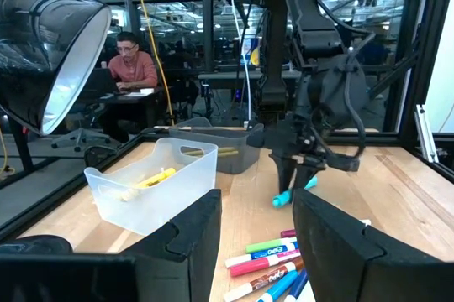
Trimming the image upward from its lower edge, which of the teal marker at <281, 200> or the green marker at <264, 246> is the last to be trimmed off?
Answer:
the teal marker
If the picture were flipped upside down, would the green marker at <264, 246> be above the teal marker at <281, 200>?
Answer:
yes
